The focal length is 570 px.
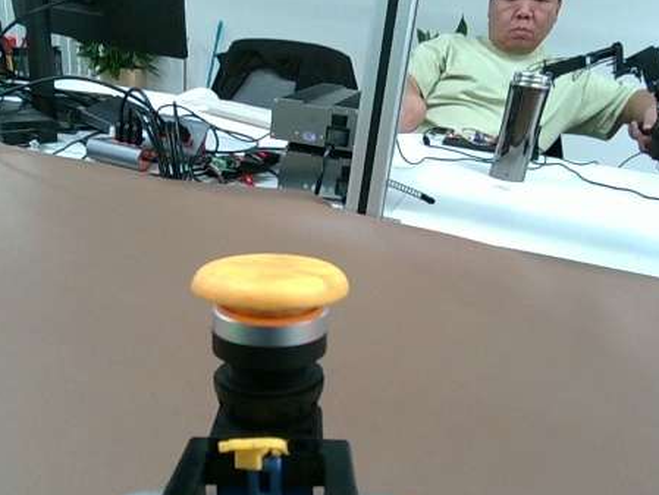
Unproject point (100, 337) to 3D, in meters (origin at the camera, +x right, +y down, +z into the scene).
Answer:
(-0.157, 0.062, 0.380)

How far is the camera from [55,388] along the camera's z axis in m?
0.32

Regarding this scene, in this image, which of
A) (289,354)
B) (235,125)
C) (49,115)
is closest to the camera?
(289,354)

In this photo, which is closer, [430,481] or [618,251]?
[430,481]

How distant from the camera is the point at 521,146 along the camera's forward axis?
97.7 cm

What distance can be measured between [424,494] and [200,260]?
0.30m

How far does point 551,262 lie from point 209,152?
502 millimetres

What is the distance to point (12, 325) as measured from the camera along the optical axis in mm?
378

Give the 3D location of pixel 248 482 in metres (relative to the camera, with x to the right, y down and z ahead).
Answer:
(-0.019, 0.055, 0.129)

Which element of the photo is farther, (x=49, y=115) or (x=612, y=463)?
(x=49, y=115)

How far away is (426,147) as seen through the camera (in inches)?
45.73

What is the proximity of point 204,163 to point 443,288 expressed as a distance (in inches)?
16.81

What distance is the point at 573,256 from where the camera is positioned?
669 mm

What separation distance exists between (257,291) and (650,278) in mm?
596

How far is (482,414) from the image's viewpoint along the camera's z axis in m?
0.35

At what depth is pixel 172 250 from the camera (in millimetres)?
526

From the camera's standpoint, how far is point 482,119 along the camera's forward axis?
4.832ft
